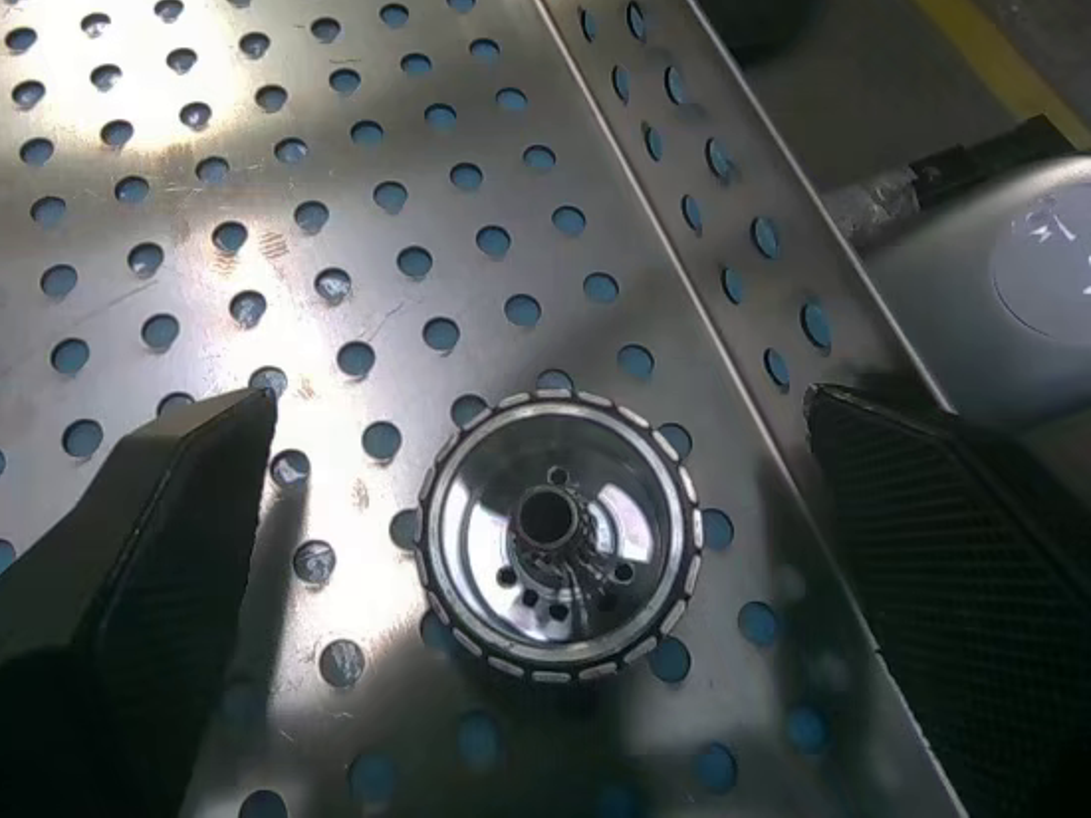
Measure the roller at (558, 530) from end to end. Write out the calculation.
Physical size: about 3.5 cm
Edges: (558, 390), (558, 681)
Apparent size = 681 - 390 = 291 px
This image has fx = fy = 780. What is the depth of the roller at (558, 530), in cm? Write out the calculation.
Distance from the camera = focal length * physical size / apparent size = 780 * 3.5 / 291 = 9.4 cm
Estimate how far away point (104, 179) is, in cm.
14.1
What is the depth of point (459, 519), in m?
0.10
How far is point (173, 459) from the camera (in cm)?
7.6
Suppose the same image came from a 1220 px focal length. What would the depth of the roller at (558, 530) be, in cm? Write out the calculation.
Distance from the camera = focal length * physical size / apparent size = 1220 * 3.5 / 291 = 14.7 cm
